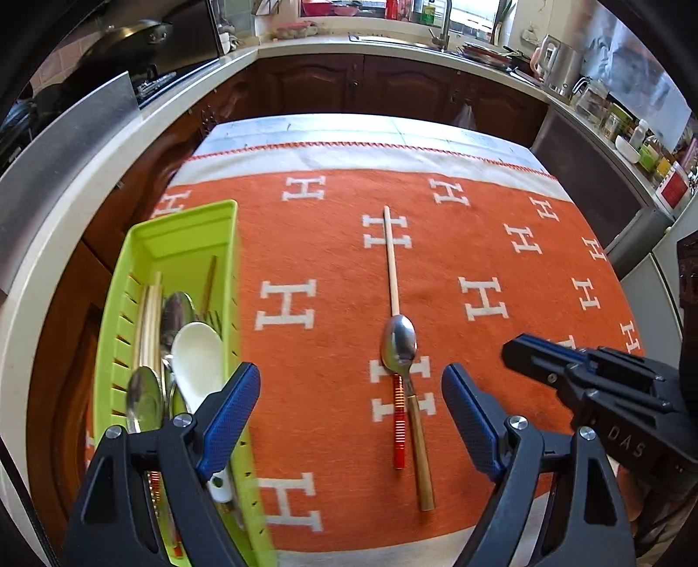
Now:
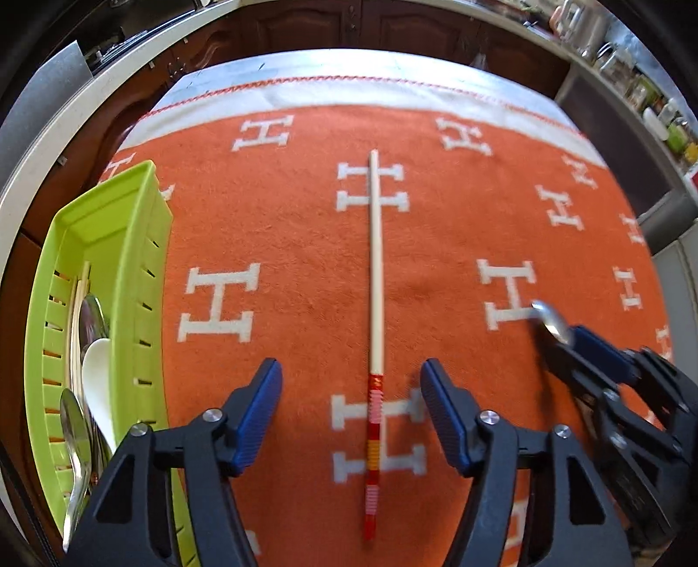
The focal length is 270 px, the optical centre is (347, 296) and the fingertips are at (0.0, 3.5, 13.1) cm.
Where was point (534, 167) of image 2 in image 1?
[504, 210]
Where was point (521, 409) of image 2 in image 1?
[496, 370]
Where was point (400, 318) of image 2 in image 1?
[409, 313]
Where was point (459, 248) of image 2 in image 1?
[446, 270]
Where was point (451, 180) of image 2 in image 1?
[440, 225]
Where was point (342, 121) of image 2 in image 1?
[362, 182]
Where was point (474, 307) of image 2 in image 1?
[458, 307]
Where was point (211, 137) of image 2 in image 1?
[261, 187]
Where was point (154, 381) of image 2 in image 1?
[239, 355]
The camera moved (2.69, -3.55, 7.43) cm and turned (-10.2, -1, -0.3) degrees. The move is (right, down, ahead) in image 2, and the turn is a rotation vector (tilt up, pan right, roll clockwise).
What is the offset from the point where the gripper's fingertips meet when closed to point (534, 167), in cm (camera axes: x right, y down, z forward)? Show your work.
Match in image 1: (504, 210)
Lens distortion: too large to triangulate
Depth by eye ≈ 19.0 cm
Right of the camera ≈ 18.0 cm
Down from the camera ≈ -12.5 cm
From the fingertips = (right, down, depth) - fingertips = (18.0, -12.5, 19.0) - (0.0, 3.5, 13.1) = (18.0, -16.0, 5.9) cm
Between the fingers? no
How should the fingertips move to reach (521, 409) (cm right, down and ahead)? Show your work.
Match in image 1: (496, 370)
Lens distortion: too large to triangulate
Depth by eye ≈ 12.0 cm
Right of the camera ≈ 10.0 cm
Down from the camera ≈ 6.4 cm
From the fingertips = (right, down, depth) - fingertips = (10.0, 6.4, 12.0) - (0.0, 3.5, 13.1) = (10.0, 2.9, -1.1) cm
Between the fingers? no
